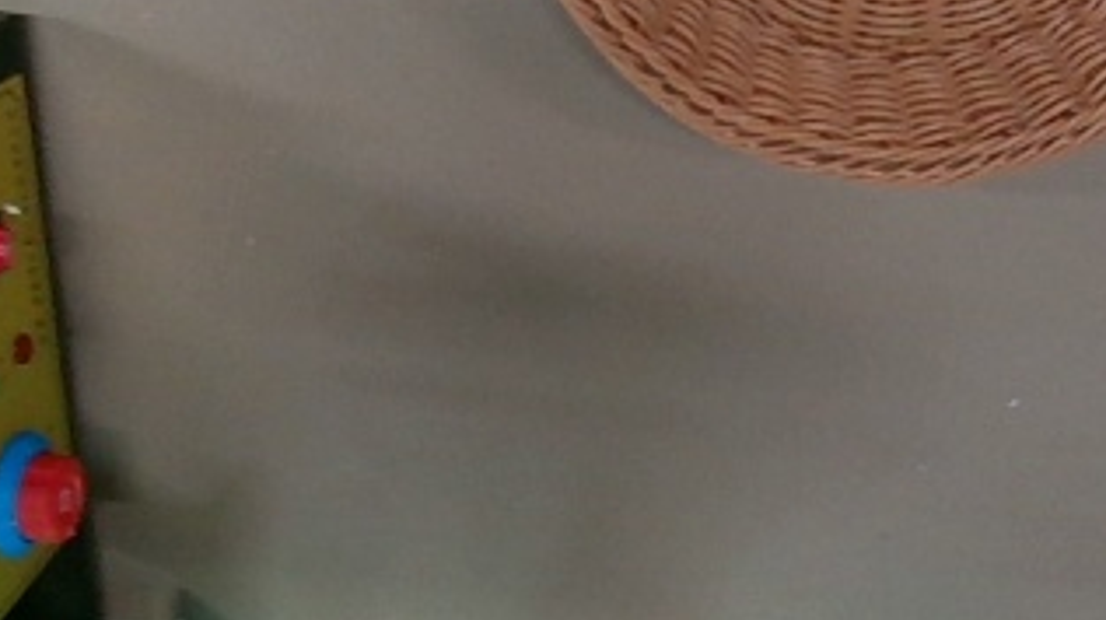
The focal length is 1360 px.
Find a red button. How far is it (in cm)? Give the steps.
Position in the image: (54, 492)
Opposite edges: (50, 453), (50, 541)
Span in the image = 541 − 453 = 88 px
Physical span ≈ 4.0 cm
Depth = focal length × physical span ÷ span in the image = 1360 × 4.0 ÷ 88 = 61.8 cm
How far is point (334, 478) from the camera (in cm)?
67.4
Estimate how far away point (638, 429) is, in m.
0.635
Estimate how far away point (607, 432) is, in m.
0.638
